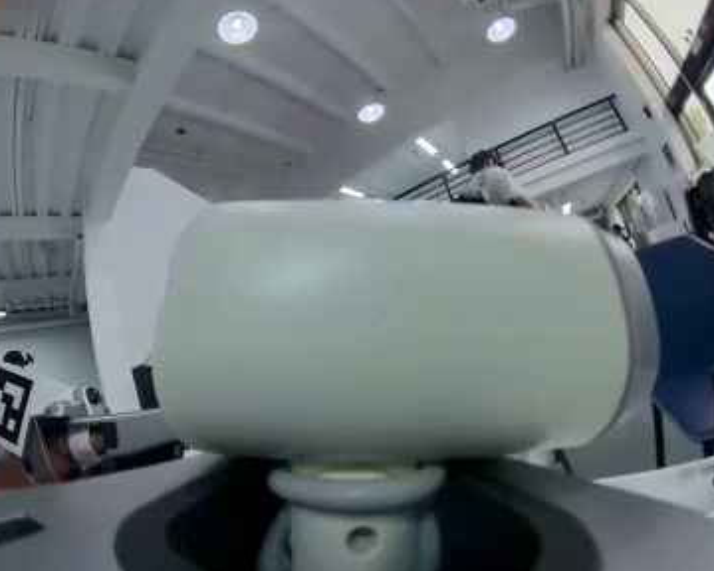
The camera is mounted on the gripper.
nearer to lens (the surface at (262, 44) / the surface at (100, 302)): the surface at (100, 302)
the surface at (189, 165) z distance from camera: 6.63 meters
the surface at (328, 306) depth from viewpoint: 0.06 meters
closer: the surface at (508, 268) or the surface at (135, 104): the surface at (508, 268)
camera-to-surface at (314, 185) distance: 7.87 meters
distance between the surface at (189, 165) and the surface at (100, 302): 5.86 meters
